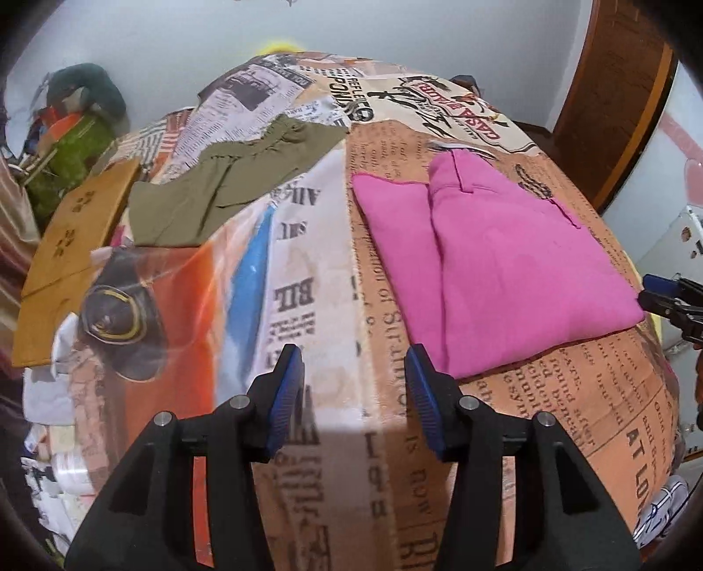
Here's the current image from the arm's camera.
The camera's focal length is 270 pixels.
Find the distance between the point at (524, 178) and the camera. Give it in cm. Roughly 30.9 centimeters.
What depth would a depth sensor at the camera report for the point at (374, 248)? Give it in cm. Roughly 18.0 centimeters.
What is the Euclidean distance between the point at (374, 248) and the point at (524, 178)? Give it in cm. Roughly 29.2 centimeters.
Would you say the point at (385, 363) sits under 9 centimeters away from the camera? True or false? False.
Tell me how far into the scene the point at (186, 342) sits, measured from the camera. Give it in cm. Roughly 20.2 centimeters.
Please give distance of the point at (409, 454) from the point at (492, 207). Give it in cm. Roughly 15.2 centimeters.
Estimate the distance from the camera to the point at (449, 90). Give it in cm. Roughly 46.3 centimeters.
Does the point at (409, 454) or the point at (492, 207) sit farther from the camera? The point at (492, 207).
